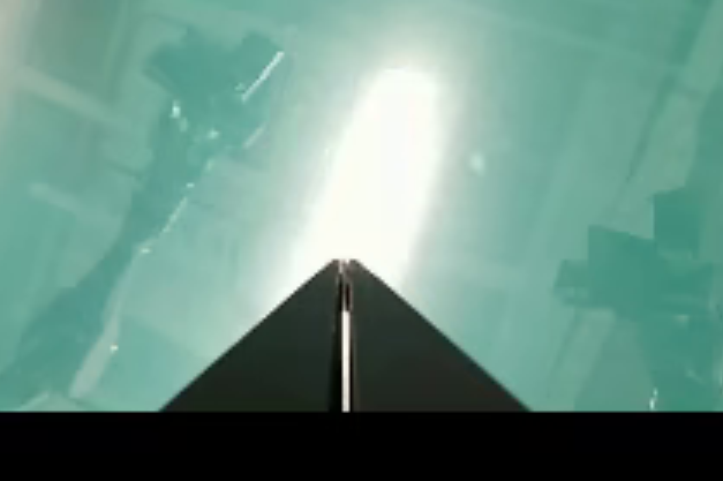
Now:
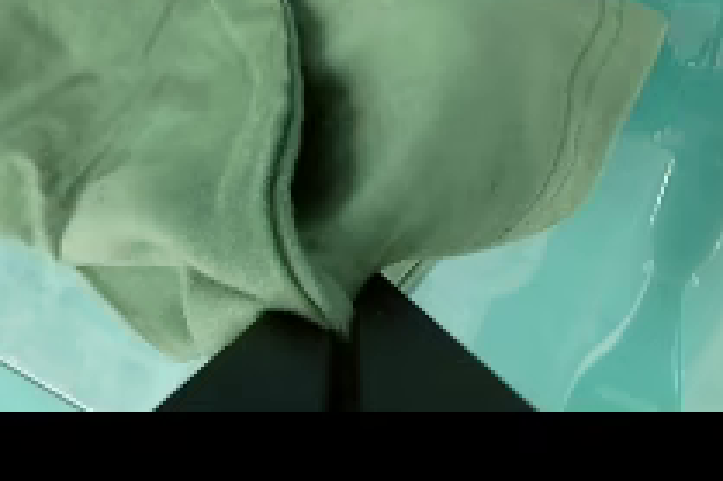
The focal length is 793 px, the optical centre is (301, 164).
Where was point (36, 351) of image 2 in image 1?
out of view
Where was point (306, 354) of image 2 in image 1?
on the gripper
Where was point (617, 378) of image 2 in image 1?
out of view
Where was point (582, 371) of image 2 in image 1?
out of view
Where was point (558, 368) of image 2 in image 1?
out of view
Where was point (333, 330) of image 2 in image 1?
on the gripper
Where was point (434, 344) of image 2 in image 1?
on the gripper
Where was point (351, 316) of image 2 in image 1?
on the gripper
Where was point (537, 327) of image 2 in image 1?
out of view
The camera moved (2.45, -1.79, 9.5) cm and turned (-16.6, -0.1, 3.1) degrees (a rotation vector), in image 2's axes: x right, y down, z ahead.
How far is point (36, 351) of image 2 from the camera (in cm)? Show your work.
Match in image 1: out of view, so can't triangulate
Estimated depth ≈ 48.3 cm
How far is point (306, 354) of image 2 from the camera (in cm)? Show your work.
Match in image 1: it moves with the camera, so can't triangulate
Estimated depth ≈ 12.1 cm
